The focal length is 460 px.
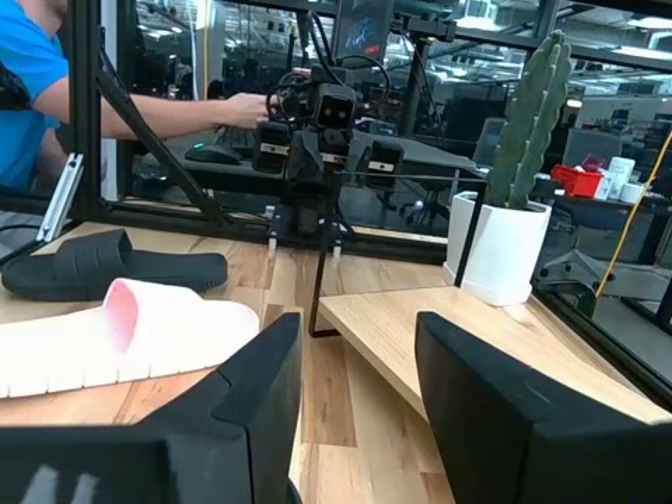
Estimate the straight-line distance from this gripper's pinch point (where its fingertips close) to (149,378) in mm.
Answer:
325

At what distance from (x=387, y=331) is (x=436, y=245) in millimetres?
452

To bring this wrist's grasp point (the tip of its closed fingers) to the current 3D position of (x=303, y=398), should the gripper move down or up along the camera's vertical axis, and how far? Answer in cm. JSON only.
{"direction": "down", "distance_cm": 10.5}

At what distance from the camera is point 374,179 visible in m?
0.601

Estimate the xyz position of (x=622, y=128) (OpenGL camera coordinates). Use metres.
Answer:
(2.325, 1.007, -3.740)

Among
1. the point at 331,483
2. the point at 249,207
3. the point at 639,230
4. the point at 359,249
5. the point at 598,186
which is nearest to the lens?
the point at 331,483

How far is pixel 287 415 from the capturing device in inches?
3.19

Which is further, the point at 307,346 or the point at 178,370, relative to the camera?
the point at 307,346

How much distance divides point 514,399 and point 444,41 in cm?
147.8

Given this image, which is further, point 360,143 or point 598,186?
point 598,186

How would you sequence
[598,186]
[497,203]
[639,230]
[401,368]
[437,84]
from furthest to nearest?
1. [639,230]
2. [437,84]
3. [598,186]
4. [497,203]
5. [401,368]

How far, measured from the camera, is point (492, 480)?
0.231 ft

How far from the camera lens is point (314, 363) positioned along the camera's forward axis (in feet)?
1.441

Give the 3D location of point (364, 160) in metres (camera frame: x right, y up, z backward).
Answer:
(0.036, 0.116, -0.578)

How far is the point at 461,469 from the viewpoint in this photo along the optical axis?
0.082 m

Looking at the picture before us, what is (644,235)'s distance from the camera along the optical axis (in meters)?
4.020

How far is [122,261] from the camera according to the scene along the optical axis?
49.4 cm

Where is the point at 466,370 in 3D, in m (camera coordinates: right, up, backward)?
(0.022, -0.020, -0.077)

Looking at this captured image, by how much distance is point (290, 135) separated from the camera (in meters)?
0.570

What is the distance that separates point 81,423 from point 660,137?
4.580 meters

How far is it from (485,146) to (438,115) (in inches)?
17.43

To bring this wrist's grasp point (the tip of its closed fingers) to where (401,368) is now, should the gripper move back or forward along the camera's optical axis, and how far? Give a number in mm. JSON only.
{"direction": "forward", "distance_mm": 257}

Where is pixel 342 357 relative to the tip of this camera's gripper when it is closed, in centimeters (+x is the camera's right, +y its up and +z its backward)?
(-0.1, -8.8, -34.9)

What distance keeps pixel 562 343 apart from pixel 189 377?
1.465ft

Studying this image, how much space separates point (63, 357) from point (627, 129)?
4402 millimetres

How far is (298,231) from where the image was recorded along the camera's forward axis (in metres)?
0.768

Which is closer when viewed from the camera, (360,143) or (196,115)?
(360,143)
